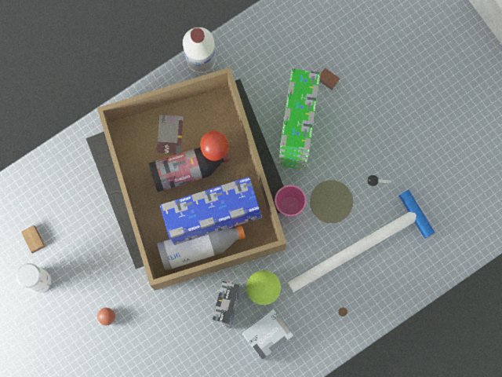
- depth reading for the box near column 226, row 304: 2.54 m
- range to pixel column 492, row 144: 2.76 m
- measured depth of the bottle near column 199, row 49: 2.65 m
